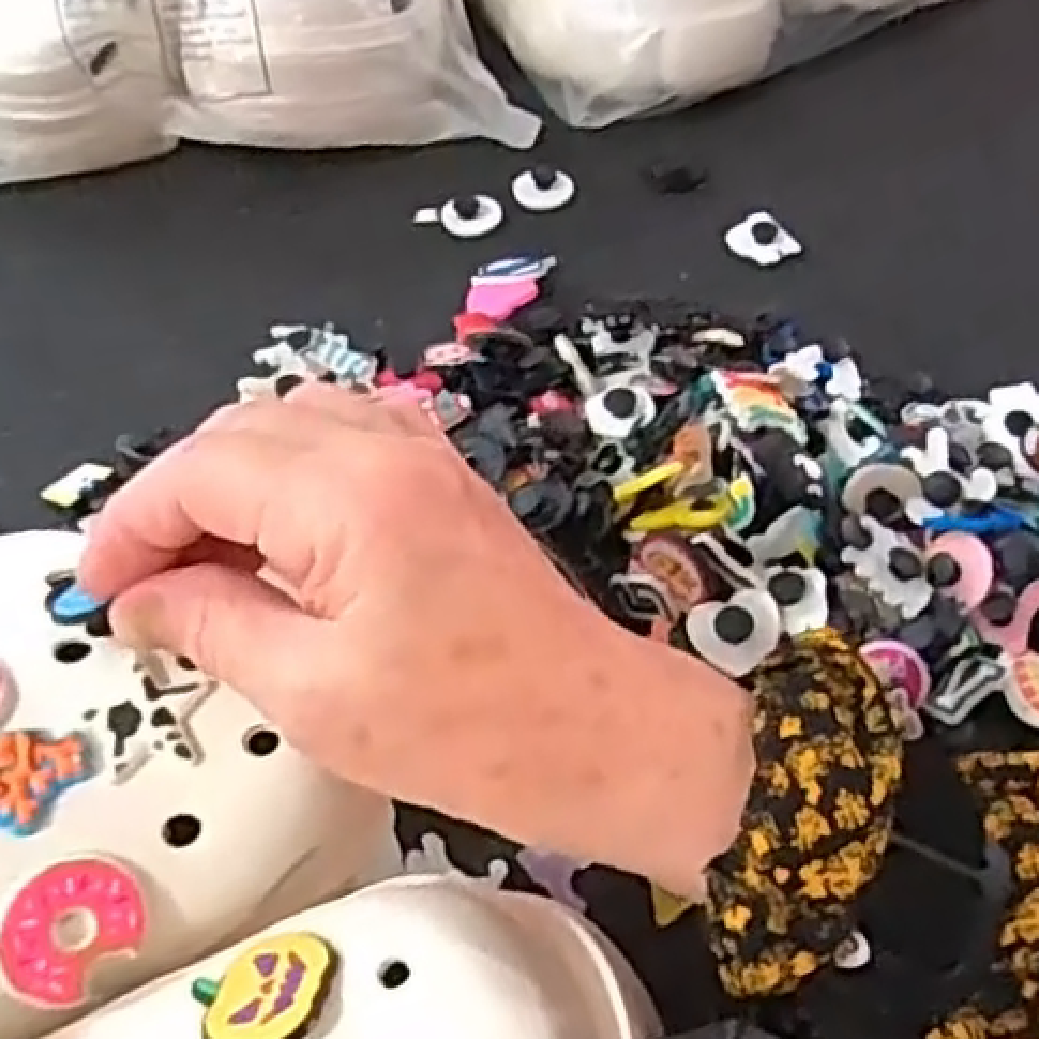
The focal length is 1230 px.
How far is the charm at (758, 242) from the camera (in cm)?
53.3
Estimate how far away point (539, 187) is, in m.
0.549
